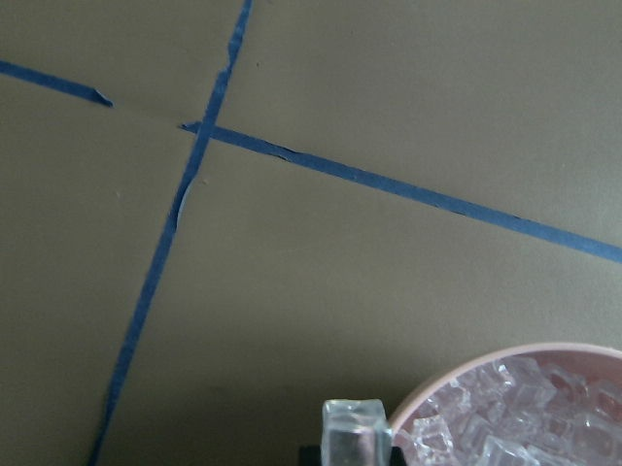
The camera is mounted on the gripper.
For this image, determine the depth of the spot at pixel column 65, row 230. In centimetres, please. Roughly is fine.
Depth: 33 cm.

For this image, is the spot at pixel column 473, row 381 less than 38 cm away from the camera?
yes

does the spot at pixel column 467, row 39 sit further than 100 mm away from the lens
yes

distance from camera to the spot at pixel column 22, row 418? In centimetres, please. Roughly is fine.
Depth: 32 cm.

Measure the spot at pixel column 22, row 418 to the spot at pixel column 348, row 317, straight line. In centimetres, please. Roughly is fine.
Around 24 cm, point to point.

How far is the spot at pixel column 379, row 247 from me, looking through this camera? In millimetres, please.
Approximately 315 mm.

